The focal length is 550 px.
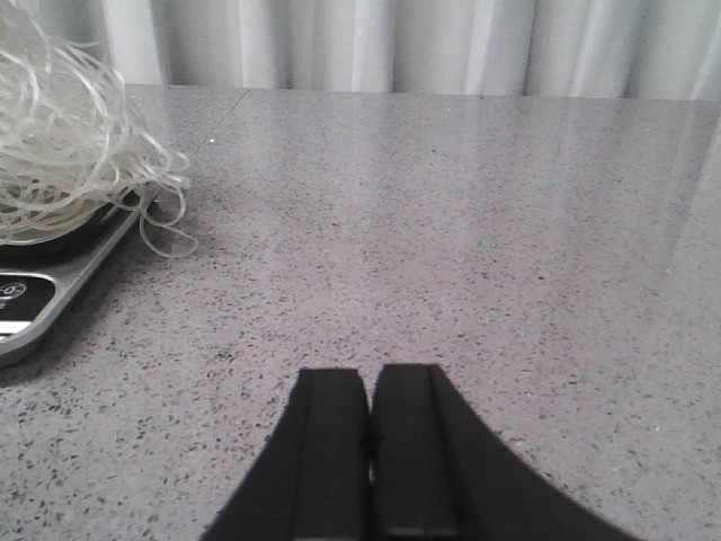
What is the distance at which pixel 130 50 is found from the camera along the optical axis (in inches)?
25.89

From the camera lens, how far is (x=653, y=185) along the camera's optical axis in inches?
16.63

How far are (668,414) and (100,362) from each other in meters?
0.228

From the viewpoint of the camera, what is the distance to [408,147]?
489mm

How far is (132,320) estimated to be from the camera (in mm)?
259

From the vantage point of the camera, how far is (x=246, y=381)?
8.85 inches

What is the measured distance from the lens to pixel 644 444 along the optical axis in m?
0.202

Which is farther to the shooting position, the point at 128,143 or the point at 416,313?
the point at 128,143

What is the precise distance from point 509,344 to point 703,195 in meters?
0.256

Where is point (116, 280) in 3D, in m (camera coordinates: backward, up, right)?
(-0.288, -0.012, -0.124)

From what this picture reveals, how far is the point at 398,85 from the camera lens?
2.264 ft

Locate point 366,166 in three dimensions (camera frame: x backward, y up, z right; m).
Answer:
(-0.444, 0.073, 0.008)

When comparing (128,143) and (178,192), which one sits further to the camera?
(178,192)

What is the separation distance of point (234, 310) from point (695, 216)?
1.017 ft

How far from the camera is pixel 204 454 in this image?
193 mm

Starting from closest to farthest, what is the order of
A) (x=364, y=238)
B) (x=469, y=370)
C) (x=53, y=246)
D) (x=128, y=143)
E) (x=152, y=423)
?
1. (x=152, y=423)
2. (x=469, y=370)
3. (x=53, y=246)
4. (x=128, y=143)
5. (x=364, y=238)

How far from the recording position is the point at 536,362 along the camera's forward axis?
240 millimetres

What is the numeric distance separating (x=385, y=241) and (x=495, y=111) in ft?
1.105

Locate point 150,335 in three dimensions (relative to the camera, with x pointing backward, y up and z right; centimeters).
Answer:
(-24.9, -3.5, -9.2)

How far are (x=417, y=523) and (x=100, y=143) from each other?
26.6cm

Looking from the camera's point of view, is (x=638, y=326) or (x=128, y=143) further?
(x=128, y=143)

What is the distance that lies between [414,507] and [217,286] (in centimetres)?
22.7

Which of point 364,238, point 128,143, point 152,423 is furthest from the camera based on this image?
point 364,238
